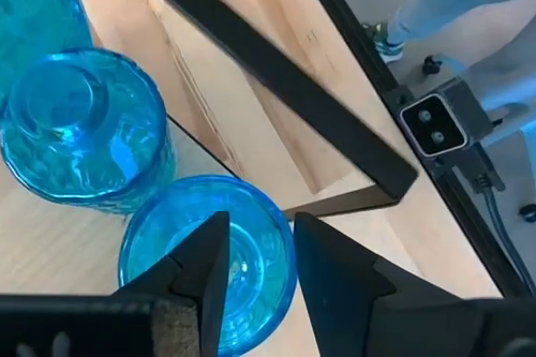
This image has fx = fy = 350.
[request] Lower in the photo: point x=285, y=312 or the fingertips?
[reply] Point x=285, y=312 is lower in the photo.
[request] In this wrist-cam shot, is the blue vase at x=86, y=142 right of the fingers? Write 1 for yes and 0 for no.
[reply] 0
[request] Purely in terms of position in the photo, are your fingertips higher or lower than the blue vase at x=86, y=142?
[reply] The fingertips are lower in the photo.
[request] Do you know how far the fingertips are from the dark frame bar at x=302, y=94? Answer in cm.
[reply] roughly 4.4 cm
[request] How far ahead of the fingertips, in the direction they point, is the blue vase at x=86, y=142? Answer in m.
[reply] 0.020 m ahead.
